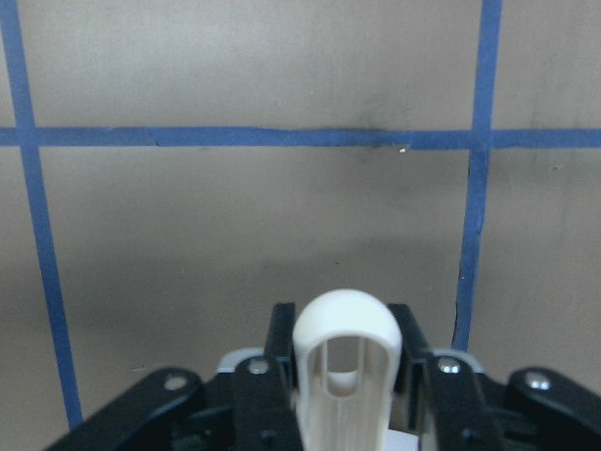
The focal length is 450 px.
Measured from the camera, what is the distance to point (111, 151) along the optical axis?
244mm

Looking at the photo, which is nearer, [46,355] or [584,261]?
[584,261]

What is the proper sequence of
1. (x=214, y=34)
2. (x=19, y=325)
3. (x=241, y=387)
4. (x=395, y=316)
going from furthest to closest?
1. (x=19, y=325)
2. (x=214, y=34)
3. (x=395, y=316)
4. (x=241, y=387)

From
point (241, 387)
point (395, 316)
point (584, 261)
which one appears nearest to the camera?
point (241, 387)

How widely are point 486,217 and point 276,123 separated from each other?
0.12m

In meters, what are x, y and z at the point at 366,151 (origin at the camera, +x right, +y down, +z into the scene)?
(0.035, -0.039, 0.239)

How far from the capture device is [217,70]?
9.17 inches

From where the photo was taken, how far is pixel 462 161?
0.24m

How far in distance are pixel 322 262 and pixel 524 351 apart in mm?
130

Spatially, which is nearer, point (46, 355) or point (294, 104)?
point (294, 104)

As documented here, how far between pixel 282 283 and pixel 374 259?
0.176 ft

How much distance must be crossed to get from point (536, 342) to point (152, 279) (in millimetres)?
226

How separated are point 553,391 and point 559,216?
0.569 feet

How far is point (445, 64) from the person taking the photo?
0.23m

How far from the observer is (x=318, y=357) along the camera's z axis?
13.5 cm

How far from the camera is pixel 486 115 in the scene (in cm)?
23.2

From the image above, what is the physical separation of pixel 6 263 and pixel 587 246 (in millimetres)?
328

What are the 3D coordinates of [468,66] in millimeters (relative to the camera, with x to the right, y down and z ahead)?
(85, -81, 227)

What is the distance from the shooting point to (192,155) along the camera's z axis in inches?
9.58

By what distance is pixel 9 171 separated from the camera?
249 mm

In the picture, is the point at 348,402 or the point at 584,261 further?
the point at 584,261

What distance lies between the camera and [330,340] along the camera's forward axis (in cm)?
18.6

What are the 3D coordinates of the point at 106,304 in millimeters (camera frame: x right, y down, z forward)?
(-113, 46, 265)
